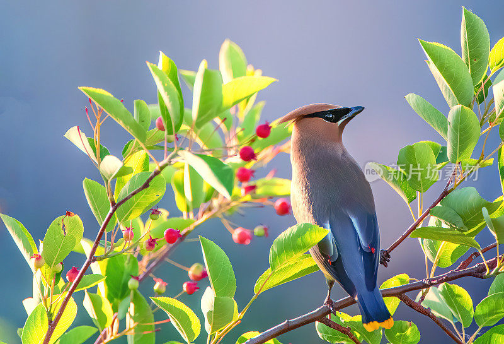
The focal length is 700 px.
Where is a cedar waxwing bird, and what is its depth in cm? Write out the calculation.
Pixel: (337, 206)
Opposite edges: (307, 105), (372, 329)
Size in pixels = √((372 - 307)² + (329 - 105)²) = 233 px
Real size ≈ 15.5 cm
Depth = focal length · real size / size in pixels = 700 · 15.5 / 233 = 46.6 cm
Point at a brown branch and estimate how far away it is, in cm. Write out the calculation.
Pixel: (415, 224)
Opposite edges: (380, 263), (455, 166)
Size in pixels = √((455 - 380)² + (263 - 166)²) = 123 px
Real size ≈ 7.8 cm
Depth = focal length · real size / size in pixels = 700 · 7.8 / 123 = 44.4 cm
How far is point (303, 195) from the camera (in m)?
0.462
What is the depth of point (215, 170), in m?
0.318
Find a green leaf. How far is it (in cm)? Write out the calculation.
Pixel: (474, 45)
Opposite edges: (469, 11), (479, 81)
Size in pixels = √((479 - 469)² + (81 - 11)²) = 71 px
Real size ≈ 4.5 cm
Depth = focal length · real size / size in pixels = 700 · 4.5 / 71 = 44.4 cm
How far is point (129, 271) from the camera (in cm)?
40.8
